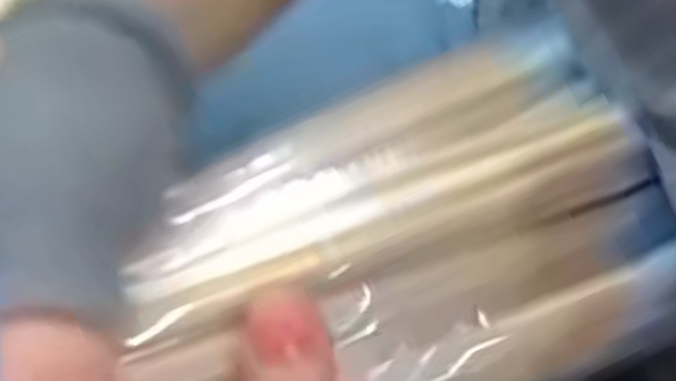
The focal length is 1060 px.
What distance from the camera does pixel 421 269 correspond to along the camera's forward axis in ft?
0.834

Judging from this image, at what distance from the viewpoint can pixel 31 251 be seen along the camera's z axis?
0.684 feet

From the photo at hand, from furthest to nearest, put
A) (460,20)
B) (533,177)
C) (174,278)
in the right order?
(460,20), (533,177), (174,278)

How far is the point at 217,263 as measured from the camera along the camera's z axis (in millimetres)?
225

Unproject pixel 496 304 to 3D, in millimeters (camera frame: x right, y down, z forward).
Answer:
(40, 29, 267)

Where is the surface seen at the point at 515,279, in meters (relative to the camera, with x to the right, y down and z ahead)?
(0.046, 0.023, 0.271)

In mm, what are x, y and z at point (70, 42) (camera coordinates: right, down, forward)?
(-60, -33, 238)

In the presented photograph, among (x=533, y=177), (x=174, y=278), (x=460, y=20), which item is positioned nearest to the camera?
(x=174, y=278)

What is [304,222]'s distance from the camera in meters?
0.236

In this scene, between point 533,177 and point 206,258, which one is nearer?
point 206,258

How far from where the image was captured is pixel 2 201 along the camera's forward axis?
0.212m

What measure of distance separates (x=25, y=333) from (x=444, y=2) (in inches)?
14.34

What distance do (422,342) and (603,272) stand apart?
0.189ft

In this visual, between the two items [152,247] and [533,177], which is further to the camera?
[533,177]

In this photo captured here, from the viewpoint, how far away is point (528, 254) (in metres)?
0.272

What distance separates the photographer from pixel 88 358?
7.51 inches

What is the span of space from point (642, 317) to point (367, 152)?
93 mm

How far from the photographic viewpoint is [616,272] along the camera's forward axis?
0.921 ft

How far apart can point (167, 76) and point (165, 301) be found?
58 mm

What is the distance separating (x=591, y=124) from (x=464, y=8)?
0.247 meters

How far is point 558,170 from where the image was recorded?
10.48 inches

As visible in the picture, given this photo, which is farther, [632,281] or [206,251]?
[632,281]

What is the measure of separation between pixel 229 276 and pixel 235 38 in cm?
10.4
